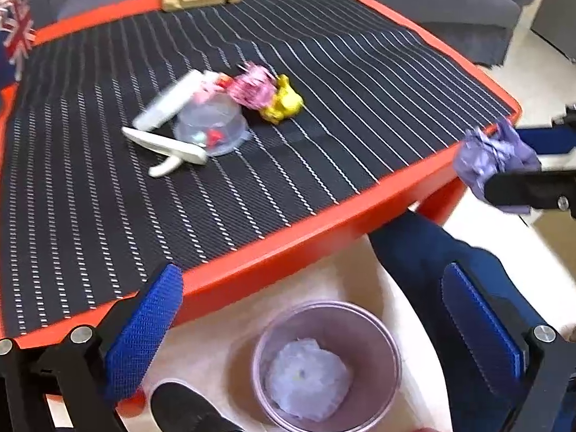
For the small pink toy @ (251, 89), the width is 0.03 m.
